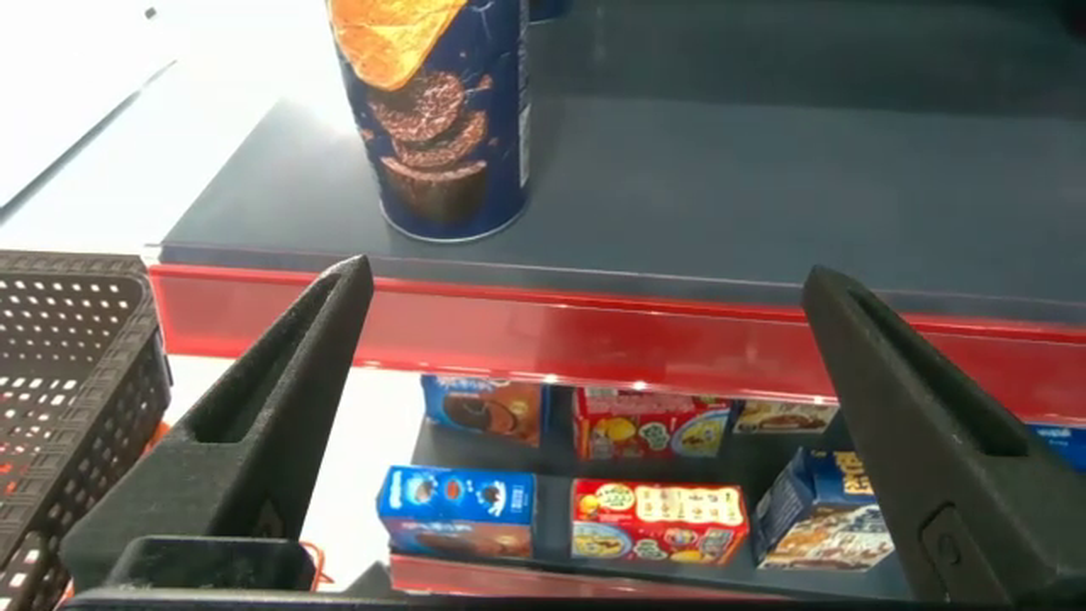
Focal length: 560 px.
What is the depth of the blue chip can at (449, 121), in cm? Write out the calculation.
Real span ≈ 6.2 cm
Opposite edges: (355, 121), (528, 121)
Span in pixels = 528 − 355 = 173 px
Depth = focal length × real span / span in pixels = 560 × 6.2 / 173 = 20.1 cm
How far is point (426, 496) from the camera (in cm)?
47.6
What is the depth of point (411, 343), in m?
0.23
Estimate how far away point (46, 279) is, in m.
0.30
